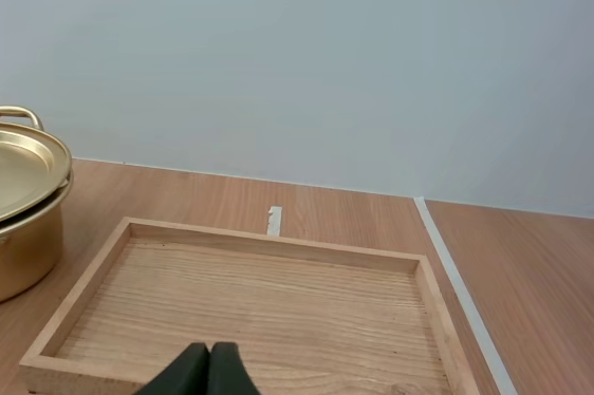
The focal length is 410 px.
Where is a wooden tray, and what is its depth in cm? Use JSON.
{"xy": [267, 299], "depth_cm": 30.7}
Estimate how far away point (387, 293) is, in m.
0.324
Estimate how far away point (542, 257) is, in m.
0.400
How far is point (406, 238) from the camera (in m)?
0.407
